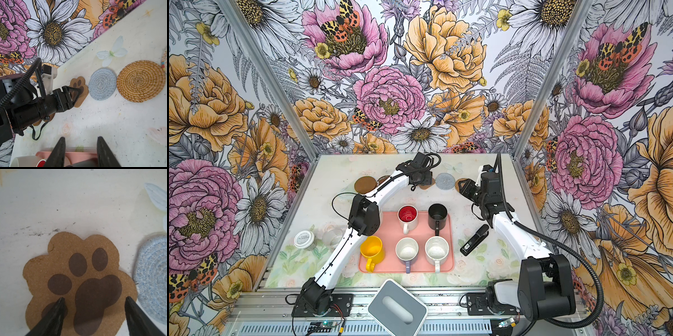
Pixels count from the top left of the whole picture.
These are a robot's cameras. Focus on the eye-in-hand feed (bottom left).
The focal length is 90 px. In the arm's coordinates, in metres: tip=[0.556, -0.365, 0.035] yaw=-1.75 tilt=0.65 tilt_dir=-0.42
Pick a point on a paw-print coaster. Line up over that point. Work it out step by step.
Paw-print coaster: pixel (78, 279)
Spot straight below the gripper: (93, 300)
Error right in the image ~ -0.017 m
Error up in the image ~ 0.021 m
Image right, in the arm's axes = (cos(yaw), sin(yaw)) = (cos(-1.75), sin(-1.75)) = (-0.178, -0.984)
Image up, in the arm's axes = (-sin(yaw), cos(yaw)) = (0.984, -0.178)
Move = error right * image right + error up * image up = -0.017 * (-0.178, -0.984) + 0.021 * (0.984, -0.178) = (0.024, 0.013) m
New position = tip + move = (0.556, -0.365) + (0.024, 0.013) = (0.580, -0.352) m
Length of the move = sqrt(0.024**2 + 0.013**2) = 0.027 m
Lined up before moving (within 0.02 m)? 0.027 >= 0.02, so no
